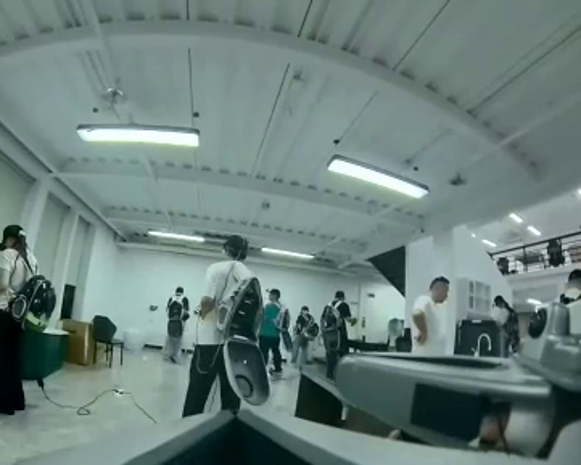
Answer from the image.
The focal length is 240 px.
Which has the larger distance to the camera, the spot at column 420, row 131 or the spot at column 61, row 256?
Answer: the spot at column 61, row 256
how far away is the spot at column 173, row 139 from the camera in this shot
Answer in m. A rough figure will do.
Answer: around 1.9 metres
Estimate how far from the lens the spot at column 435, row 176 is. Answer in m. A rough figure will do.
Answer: around 2.8 metres
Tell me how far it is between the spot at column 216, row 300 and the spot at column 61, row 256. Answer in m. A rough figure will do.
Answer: around 3.3 metres
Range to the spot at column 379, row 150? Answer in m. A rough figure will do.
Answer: around 2.6 metres
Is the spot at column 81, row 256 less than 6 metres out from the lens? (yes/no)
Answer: yes
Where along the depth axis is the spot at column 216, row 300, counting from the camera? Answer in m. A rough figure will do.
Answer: around 1.5 metres
